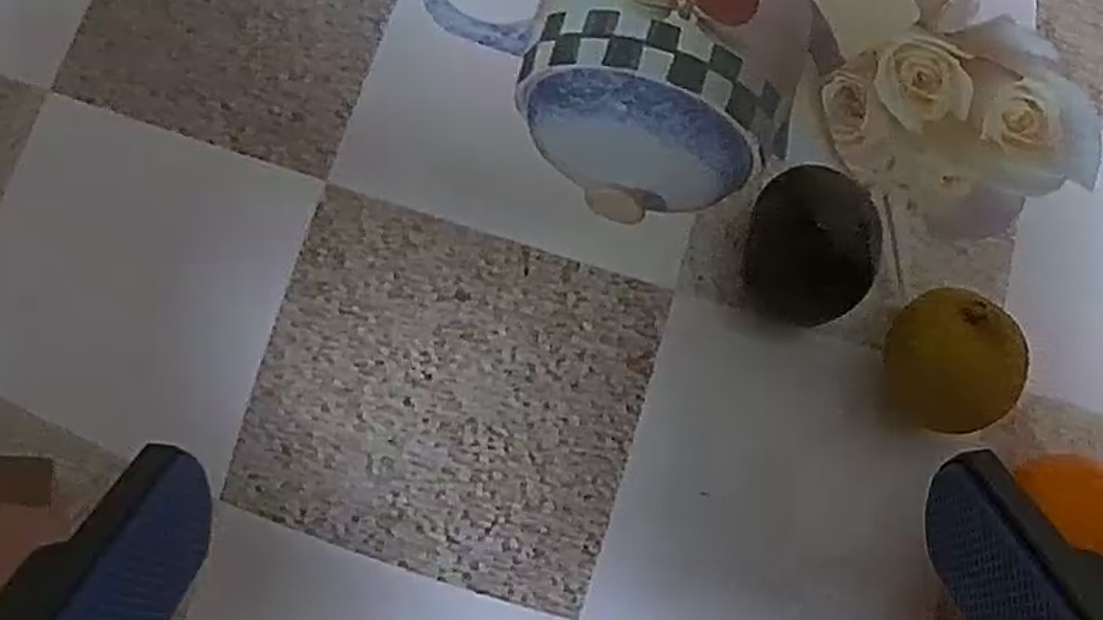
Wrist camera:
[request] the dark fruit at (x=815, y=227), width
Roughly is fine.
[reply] 0.02 m
